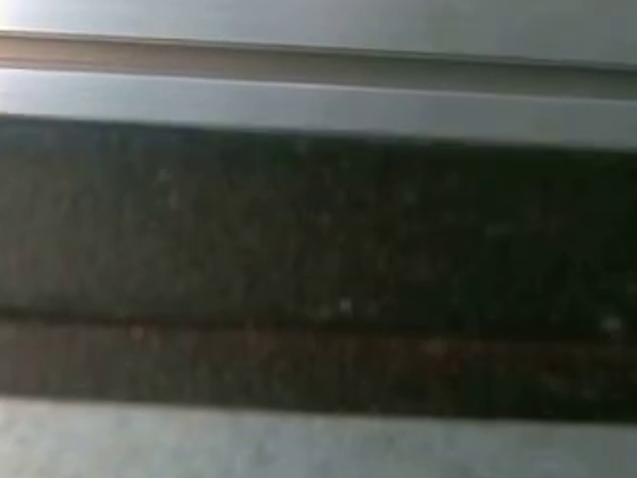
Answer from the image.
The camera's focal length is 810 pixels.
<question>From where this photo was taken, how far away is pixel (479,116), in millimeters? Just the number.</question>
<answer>213</answer>
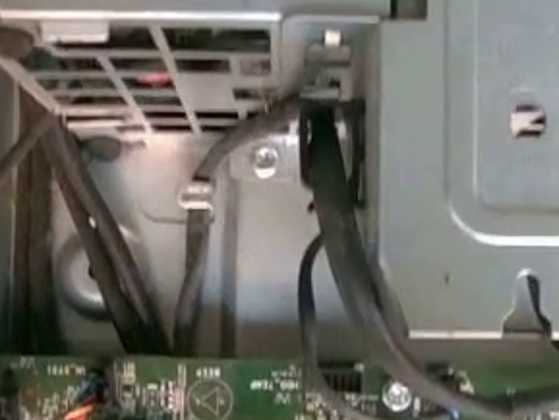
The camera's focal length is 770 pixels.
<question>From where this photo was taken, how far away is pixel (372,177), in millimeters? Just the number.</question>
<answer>134</answer>
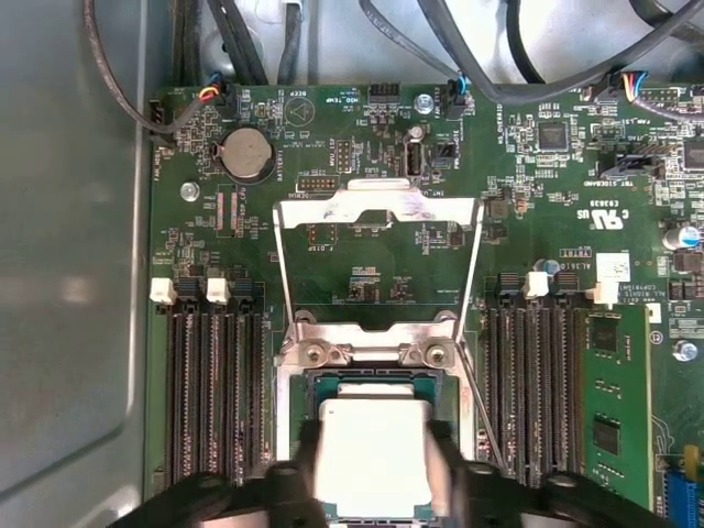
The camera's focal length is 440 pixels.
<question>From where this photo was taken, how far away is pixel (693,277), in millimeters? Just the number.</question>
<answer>170</answer>
